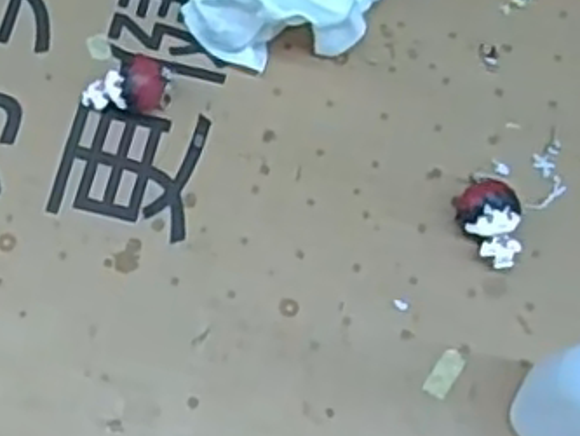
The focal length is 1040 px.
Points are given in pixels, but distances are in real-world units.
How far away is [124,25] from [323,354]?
14.4 cm

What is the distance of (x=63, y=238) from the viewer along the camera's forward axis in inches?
13.85

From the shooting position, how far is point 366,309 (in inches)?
14.06

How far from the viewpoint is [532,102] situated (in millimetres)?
396

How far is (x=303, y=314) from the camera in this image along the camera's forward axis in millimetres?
353

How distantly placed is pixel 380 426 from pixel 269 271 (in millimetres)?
63

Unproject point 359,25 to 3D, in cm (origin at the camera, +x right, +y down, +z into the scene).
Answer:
(2.5, -7.0, 38.2)

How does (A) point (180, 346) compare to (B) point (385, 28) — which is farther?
(B) point (385, 28)

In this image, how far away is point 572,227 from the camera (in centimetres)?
37.9

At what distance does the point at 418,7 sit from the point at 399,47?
20 mm

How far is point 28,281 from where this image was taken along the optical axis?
1.131 ft

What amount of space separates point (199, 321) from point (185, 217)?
0.04 metres

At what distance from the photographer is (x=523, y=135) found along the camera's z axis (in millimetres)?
390

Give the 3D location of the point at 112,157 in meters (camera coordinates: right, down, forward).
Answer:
(-0.063, -0.021, 0.366)

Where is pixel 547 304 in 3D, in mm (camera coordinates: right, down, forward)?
(87, 29, 366)

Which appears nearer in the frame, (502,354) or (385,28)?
(502,354)

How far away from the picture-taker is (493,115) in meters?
0.39

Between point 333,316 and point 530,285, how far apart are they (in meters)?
0.07

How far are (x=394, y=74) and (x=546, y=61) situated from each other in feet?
0.19

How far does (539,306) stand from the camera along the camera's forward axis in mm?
365
